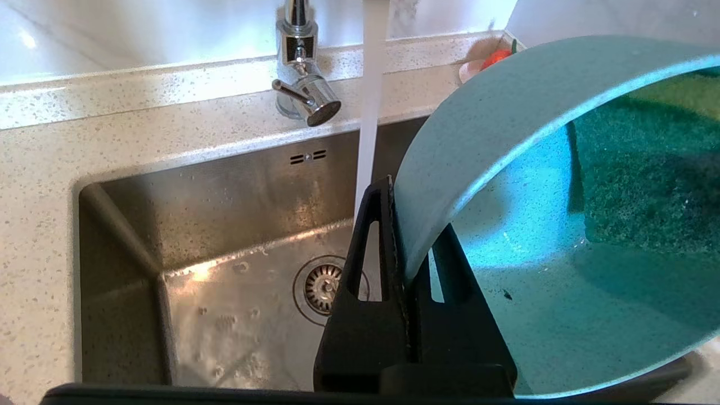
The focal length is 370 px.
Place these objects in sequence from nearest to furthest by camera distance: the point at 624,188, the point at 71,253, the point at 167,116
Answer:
the point at 624,188 < the point at 71,253 < the point at 167,116

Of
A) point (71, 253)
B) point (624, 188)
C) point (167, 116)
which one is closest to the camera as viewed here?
point (624, 188)

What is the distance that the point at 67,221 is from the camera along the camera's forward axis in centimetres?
33.5

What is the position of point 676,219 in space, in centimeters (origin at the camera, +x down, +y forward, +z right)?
(0.5, 15.3, 13.2)

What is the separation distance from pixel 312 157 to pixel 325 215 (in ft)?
0.414

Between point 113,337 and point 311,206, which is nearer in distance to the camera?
point 113,337

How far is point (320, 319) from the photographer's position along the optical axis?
1.693ft

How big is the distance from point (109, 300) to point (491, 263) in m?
0.366

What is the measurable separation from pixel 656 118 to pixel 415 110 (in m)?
0.375

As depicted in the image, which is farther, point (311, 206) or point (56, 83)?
point (311, 206)

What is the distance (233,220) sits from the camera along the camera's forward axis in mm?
498

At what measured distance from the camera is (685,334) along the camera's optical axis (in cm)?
15.0

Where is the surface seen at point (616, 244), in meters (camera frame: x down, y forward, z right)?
(0.018, 0.171, 0.120)

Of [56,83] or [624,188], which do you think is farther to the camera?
[56,83]

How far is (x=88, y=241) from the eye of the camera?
13.79 inches

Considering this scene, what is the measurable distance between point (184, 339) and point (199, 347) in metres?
0.024

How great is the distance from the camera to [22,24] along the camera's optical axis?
340mm

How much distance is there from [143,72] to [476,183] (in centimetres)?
44.5

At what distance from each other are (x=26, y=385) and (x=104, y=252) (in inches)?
5.81

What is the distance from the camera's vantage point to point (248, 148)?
421 mm

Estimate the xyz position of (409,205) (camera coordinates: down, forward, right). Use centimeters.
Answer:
(0.0, 10.9, 1.4)

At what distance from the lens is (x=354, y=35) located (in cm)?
49.0

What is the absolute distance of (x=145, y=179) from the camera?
393 mm
